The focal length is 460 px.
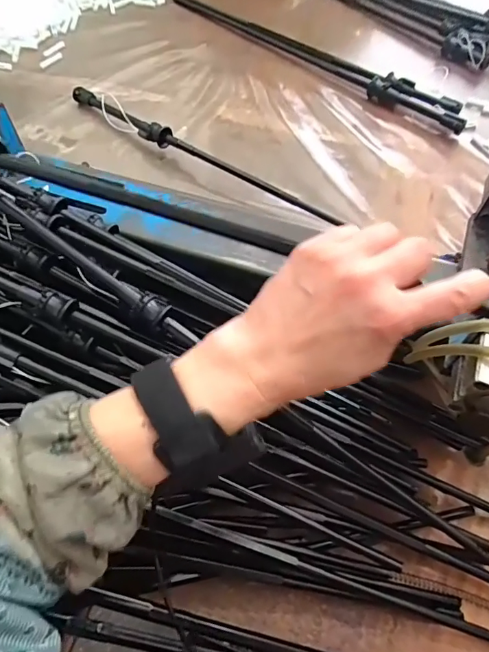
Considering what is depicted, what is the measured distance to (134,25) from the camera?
2.675 ft

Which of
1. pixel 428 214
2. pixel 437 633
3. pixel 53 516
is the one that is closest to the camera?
pixel 53 516

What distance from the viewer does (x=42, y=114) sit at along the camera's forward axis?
70.6 cm

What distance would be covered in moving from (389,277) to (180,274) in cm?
24.8

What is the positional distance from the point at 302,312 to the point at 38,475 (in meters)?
0.15

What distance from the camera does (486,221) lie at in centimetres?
44.9

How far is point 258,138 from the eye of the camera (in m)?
0.66

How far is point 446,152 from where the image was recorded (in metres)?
0.68

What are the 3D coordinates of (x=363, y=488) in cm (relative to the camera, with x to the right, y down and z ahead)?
(10.1, 13.7, 38.2)

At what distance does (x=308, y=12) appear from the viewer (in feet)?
2.73

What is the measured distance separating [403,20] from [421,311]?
2.650ft

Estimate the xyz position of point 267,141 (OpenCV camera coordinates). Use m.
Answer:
(0.032, -0.260, 0.654)

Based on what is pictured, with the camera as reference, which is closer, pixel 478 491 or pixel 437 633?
pixel 437 633

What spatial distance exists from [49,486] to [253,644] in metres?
0.21

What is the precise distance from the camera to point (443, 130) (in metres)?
0.69

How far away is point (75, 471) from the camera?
0.21 meters

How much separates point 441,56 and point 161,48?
467 mm

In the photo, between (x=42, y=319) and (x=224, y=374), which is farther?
(x=42, y=319)

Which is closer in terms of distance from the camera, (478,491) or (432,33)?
(478,491)

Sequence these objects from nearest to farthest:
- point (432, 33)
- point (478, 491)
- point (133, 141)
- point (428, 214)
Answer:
point (478, 491) < point (428, 214) < point (133, 141) < point (432, 33)

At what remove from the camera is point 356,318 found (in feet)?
0.73

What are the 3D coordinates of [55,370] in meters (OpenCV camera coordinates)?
(-0.159, 0.038, 0.382)

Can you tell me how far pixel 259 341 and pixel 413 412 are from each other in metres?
0.27
